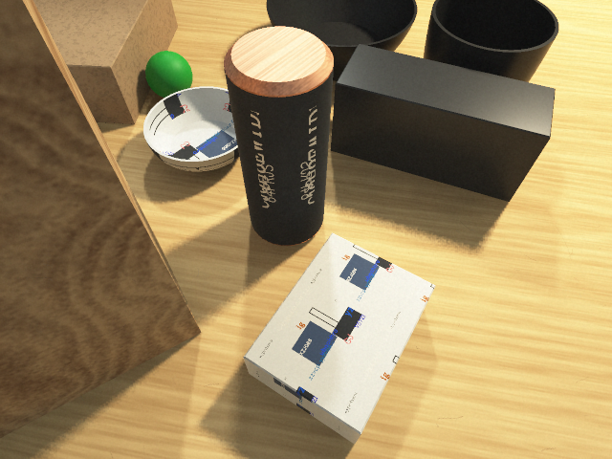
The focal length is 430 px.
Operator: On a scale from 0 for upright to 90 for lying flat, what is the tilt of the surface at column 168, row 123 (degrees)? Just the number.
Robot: 41
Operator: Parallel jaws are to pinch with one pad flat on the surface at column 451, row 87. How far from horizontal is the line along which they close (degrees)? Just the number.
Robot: 90
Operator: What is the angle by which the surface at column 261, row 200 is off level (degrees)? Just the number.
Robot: 90
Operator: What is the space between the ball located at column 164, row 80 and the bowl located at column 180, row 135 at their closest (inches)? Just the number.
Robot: 0.6
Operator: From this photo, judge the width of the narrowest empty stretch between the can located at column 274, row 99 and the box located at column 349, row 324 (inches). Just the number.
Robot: 0.7
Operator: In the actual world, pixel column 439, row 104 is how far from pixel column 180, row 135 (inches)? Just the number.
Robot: 8.1
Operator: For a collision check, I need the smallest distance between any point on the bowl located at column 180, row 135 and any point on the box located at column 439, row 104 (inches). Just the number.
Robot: 2.4
